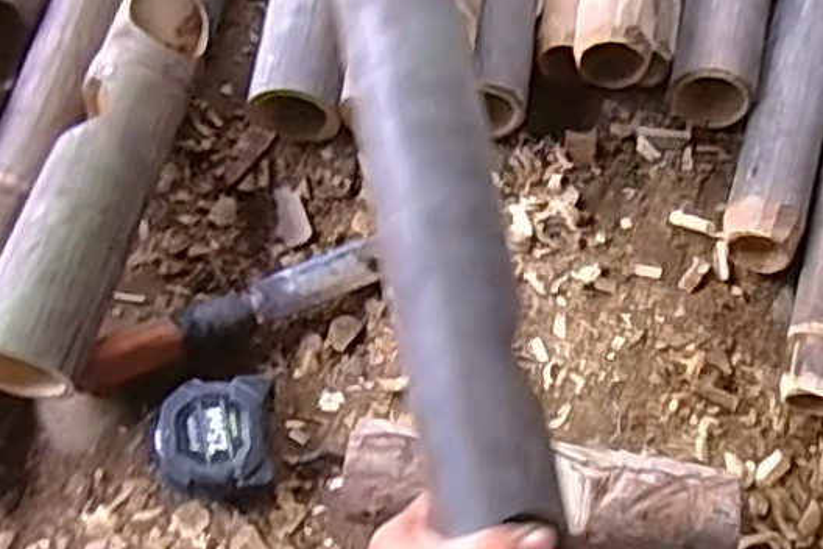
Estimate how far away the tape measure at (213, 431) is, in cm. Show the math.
Edges: (150, 439), (273, 439)
Real size ≈ 9.0 cm
Size in pixels = 273 − 150 = 123 px
Focal length ≈ 920 px
Depth = focal length × real size ÷ size in pixels = 920 × 9.0 ÷ 123 = 67.3 cm
